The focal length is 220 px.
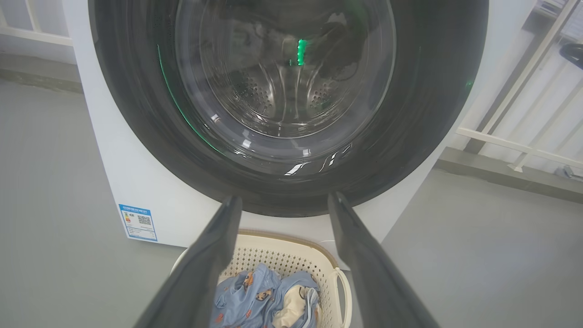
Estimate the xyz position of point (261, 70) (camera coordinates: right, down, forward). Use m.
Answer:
(-0.049, -0.171, 0.365)

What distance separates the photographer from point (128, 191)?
1.491ft

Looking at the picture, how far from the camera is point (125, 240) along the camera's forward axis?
0.559 m

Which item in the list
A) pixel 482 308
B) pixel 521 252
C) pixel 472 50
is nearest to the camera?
pixel 472 50

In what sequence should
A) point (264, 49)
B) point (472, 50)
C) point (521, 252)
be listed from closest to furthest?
point (472, 50), point (264, 49), point (521, 252)

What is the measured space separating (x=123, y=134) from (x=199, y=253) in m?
0.418

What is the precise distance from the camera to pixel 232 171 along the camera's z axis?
389 mm

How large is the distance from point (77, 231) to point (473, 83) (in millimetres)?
863

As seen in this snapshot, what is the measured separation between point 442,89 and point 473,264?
77.3 cm

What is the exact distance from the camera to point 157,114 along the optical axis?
338 mm

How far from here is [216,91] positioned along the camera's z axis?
370mm

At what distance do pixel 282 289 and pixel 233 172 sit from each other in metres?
0.264

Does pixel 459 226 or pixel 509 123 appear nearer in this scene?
pixel 459 226

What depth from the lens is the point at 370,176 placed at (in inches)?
14.56

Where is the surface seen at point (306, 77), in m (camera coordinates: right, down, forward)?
(0.025, -0.162, 0.369)

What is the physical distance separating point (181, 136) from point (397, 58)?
13.49 inches

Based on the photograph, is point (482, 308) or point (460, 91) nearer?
point (460, 91)

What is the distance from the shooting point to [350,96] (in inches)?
14.52

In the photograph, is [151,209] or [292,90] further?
[151,209]

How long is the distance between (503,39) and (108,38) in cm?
54.2

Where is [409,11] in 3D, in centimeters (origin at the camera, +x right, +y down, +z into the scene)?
(14.2, -19.7, 25.9)

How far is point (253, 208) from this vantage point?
1.377ft

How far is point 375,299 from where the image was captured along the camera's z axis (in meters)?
0.062
